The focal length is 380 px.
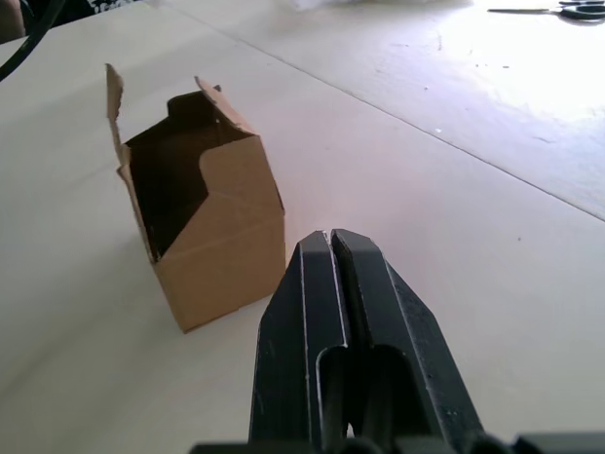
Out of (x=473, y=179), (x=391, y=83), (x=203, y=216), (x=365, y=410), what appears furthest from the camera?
(x=391, y=83)

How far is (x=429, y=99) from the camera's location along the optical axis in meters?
0.317

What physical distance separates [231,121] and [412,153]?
0.483 feet

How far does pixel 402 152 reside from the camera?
0.889ft

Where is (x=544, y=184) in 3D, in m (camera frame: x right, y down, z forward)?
(0.147, -0.026, 0.233)

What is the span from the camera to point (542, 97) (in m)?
0.300

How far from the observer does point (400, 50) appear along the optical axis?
388mm

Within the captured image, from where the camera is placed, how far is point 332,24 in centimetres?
45.6

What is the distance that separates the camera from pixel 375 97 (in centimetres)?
32.7

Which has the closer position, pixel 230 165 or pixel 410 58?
pixel 230 165

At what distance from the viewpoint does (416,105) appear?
313 mm

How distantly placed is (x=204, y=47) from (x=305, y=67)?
0.478 ft

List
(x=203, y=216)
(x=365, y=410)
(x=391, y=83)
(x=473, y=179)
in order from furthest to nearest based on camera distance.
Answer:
(x=391, y=83) > (x=473, y=179) > (x=203, y=216) > (x=365, y=410)

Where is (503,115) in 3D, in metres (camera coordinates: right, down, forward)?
(0.152, -0.085, 0.290)

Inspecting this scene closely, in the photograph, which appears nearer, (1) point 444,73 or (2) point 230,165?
(2) point 230,165

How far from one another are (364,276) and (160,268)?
113 millimetres

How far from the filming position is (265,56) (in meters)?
0.412

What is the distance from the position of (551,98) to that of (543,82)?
0.028 metres

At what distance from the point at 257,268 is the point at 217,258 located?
0.063ft

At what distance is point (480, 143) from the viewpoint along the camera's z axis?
26.8 cm

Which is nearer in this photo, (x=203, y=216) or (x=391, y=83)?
(x=203, y=216)

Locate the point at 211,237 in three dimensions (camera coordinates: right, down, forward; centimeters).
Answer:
(-3.8, 0.4, 15.9)

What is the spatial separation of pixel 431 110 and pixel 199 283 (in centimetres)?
23.3
